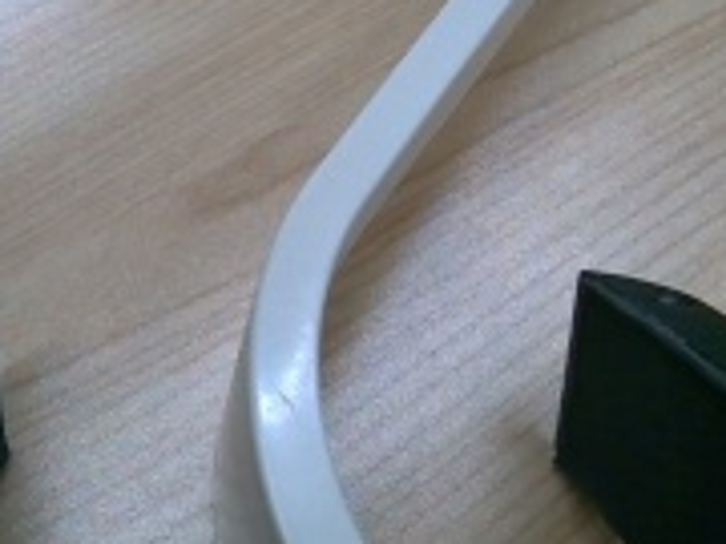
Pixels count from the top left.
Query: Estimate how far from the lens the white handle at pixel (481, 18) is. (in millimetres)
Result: 104 mm.
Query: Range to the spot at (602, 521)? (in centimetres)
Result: 10.9 cm.
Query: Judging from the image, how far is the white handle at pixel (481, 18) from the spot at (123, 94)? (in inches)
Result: 2.2 in.
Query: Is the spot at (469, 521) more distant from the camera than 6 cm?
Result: Yep.
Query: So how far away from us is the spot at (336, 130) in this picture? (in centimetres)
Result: 13.2 cm.
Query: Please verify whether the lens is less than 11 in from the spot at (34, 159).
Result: Yep.
